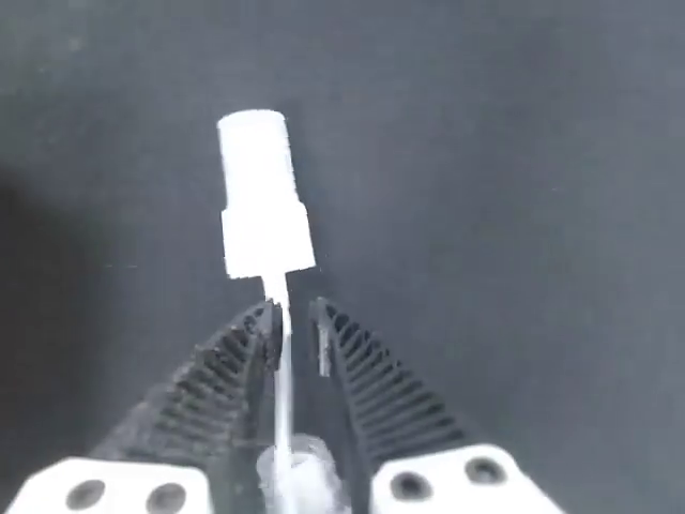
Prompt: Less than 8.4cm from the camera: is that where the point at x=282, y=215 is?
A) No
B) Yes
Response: A

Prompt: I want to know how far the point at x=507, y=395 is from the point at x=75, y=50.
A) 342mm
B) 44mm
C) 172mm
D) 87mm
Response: C

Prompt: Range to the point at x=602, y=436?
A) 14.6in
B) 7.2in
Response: B

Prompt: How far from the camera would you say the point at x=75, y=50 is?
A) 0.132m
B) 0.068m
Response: A

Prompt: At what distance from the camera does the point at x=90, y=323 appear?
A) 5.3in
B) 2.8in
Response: A

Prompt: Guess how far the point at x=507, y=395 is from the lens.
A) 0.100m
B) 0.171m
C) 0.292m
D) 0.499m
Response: B

